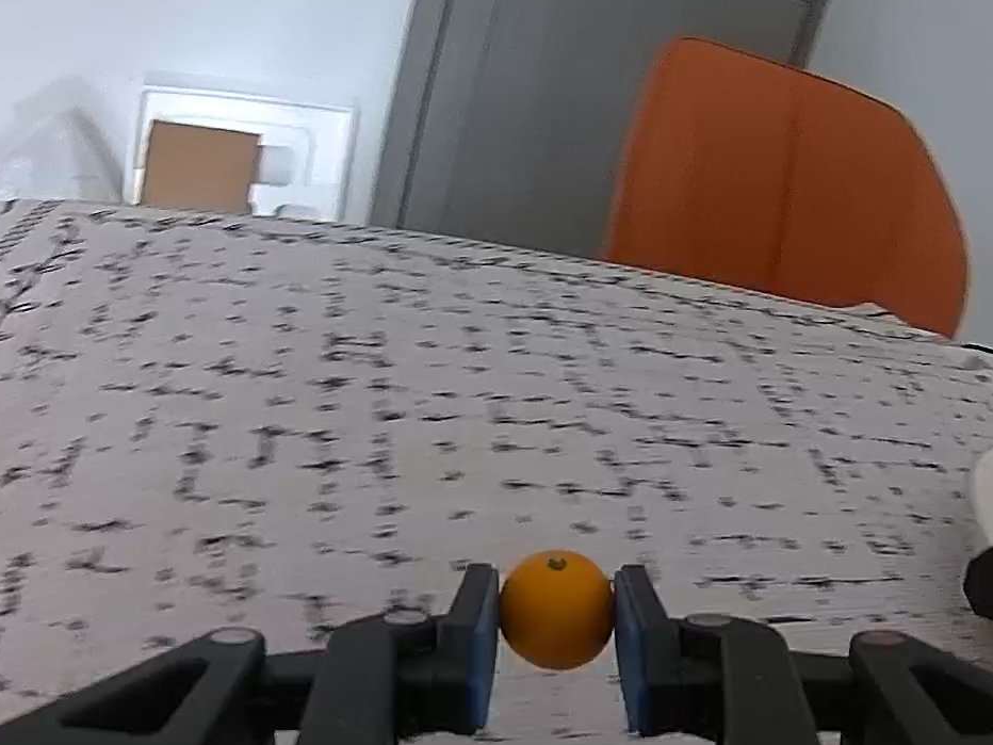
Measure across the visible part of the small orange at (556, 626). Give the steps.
Actual size ≈ 2.1 cm
Edges: (556, 550), (556, 669)
Apparent size = 669 - 550 = 119 px
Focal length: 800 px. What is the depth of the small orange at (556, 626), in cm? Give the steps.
Distance = focal length * actual size / apparent size = 800 * 2.1 / 119 = 14.1 cm
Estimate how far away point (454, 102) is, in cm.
155.4
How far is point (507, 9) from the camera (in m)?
1.471
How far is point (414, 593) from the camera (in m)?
0.226
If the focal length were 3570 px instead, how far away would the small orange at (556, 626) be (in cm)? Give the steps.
Distance = focal length * actual size / apparent size = 3570 * 2.1 / 119 = 63.0 cm
